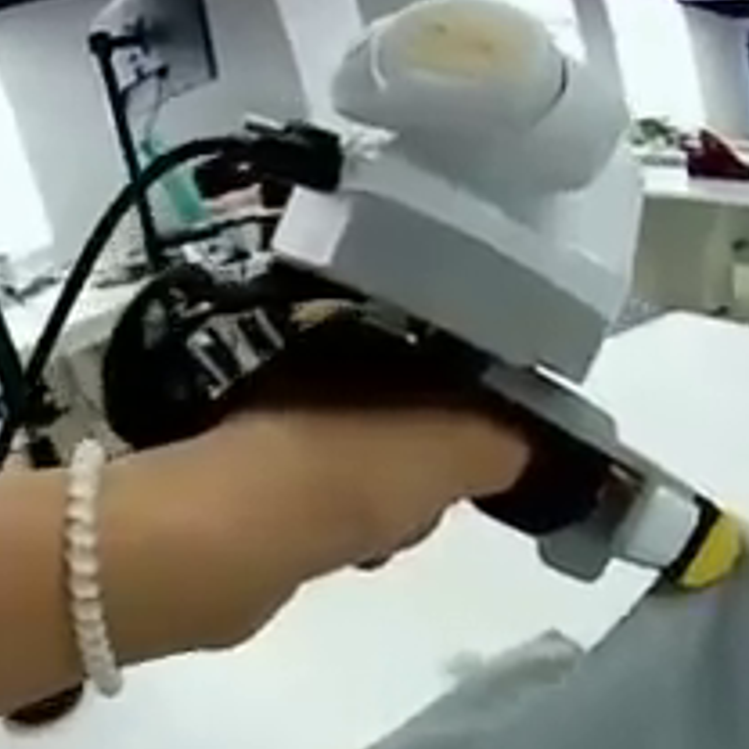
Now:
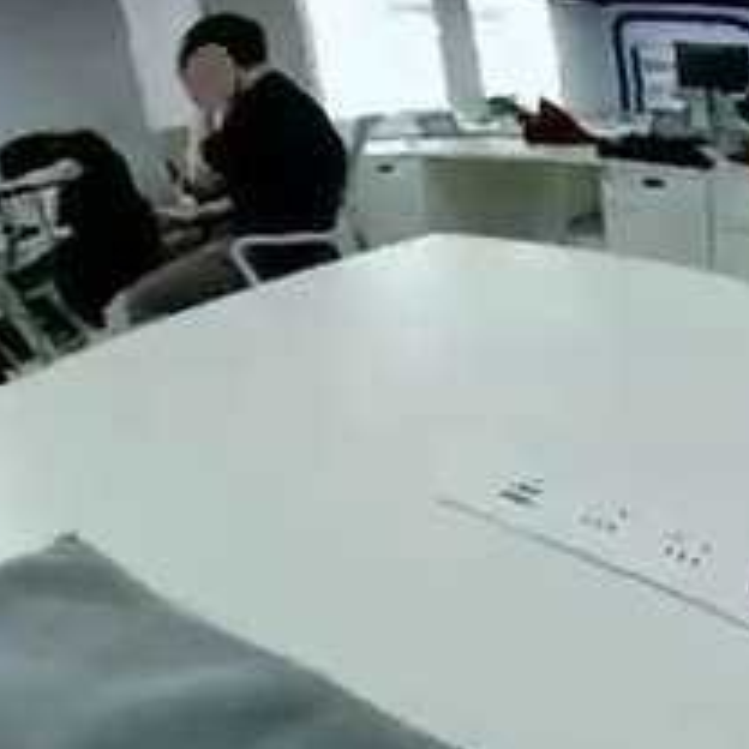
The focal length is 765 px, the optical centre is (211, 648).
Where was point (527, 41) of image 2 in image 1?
[668, 57]
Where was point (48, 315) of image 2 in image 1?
[255, 336]
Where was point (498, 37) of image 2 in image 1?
[640, 53]
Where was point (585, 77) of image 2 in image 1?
[725, 93]
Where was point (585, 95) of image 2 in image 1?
[725, 111]
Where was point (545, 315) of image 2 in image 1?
out of view
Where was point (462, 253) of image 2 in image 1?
[715, 342]
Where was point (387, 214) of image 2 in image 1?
hidden
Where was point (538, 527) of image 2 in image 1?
out of view
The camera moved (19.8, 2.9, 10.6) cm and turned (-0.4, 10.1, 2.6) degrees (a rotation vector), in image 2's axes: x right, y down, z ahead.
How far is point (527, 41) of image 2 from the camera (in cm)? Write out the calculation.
Same point in image 1: (668, 57)
Lens distortion: too large to triangulate
Depth by eye ≈ 421.8 cm
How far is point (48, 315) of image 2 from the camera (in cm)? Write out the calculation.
Same point in image 1: (255, 336)
Lens distortion: too large to triangulate
Depth by eye ≈ 218.0 cm
